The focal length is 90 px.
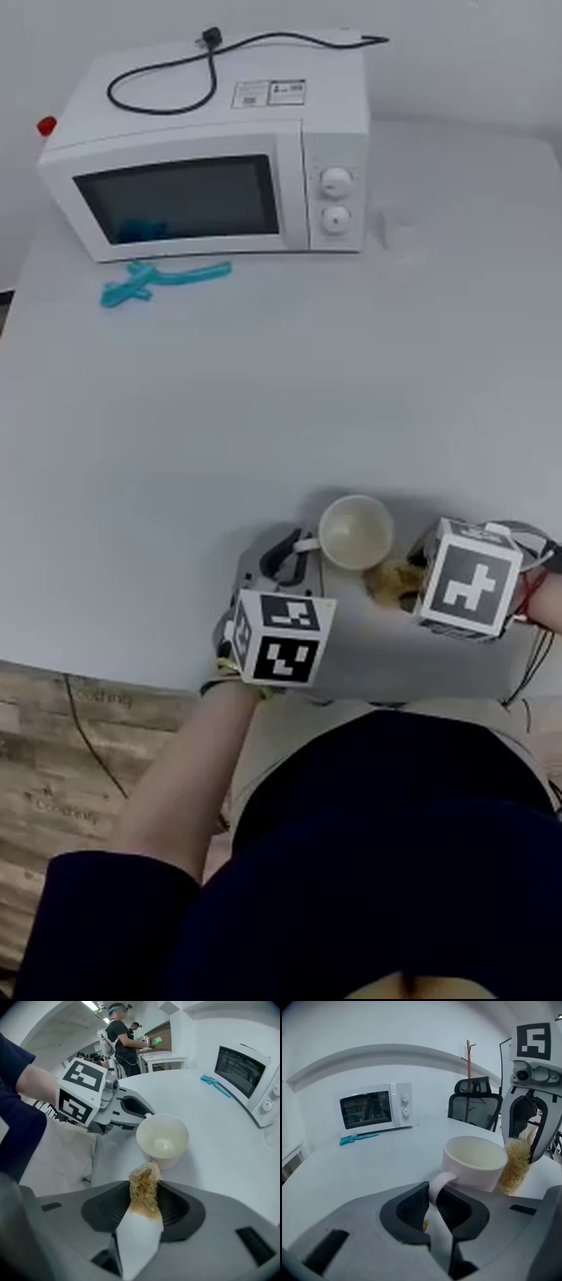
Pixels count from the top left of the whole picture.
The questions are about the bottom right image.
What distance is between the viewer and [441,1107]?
98.3cm

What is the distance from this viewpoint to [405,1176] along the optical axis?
18.6cm

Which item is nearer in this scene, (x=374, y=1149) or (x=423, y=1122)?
(x=374, y=1149)

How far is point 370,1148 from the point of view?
31.1 cm

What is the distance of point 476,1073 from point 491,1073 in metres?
0.30

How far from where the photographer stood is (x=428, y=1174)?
0.19 m

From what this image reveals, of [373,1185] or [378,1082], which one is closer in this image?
[373,1185]

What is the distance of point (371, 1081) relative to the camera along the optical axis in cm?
68.4

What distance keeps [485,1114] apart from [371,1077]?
1.06 metres

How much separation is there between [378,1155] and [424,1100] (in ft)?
2.70

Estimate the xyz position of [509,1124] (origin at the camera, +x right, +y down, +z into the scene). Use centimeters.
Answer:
(14.3, -2.7, 9.9)

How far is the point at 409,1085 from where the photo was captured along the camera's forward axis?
1.333 ft

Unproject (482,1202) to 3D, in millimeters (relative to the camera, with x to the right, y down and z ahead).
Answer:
(46, 50, 50)

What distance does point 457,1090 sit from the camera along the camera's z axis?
0.68 m

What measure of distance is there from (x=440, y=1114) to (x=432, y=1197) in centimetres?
103.3

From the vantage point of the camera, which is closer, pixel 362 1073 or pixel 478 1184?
pixel 478 1184

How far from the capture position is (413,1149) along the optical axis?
0.29m
